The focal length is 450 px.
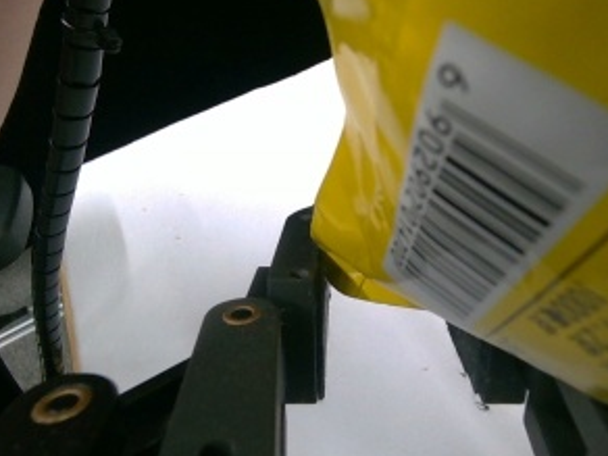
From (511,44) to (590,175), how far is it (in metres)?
0.014

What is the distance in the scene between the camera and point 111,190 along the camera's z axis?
1.132 ft

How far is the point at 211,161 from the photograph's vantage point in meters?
0.341

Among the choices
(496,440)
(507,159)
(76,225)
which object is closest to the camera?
(507,159)

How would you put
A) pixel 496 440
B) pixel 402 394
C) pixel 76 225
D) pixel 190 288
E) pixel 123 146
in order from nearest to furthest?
1. pixel 496 440
2. pixel 402 394
3. pixel 190 288
4. pixel 76 225
5. pixel 123 146

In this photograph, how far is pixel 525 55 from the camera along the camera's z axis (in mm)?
37

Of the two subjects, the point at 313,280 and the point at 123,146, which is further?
the point at 123,146

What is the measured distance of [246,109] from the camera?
37.6 centimetres

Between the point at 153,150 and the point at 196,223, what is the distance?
0.100m

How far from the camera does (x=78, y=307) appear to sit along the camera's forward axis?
11.00 inches

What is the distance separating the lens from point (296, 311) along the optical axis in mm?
84

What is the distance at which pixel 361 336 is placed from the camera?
0.725ft

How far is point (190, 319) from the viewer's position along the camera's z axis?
0.253 metres

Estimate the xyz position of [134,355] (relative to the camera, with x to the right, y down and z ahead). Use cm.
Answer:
(-8.8, 6.6, 24.7)

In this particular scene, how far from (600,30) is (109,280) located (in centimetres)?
29.4

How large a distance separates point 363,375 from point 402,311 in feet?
0.125

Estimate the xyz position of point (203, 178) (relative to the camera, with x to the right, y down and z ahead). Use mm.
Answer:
(-71, -36, 330)

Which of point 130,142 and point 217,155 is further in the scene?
point 130,142

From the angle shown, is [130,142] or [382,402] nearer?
[382,402]

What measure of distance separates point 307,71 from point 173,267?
8.29 inches

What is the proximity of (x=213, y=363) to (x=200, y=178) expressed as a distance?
276 mm

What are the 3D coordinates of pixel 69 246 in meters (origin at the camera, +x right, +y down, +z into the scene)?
(-0.154, 0.012, 0.317)

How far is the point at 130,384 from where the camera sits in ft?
0.775
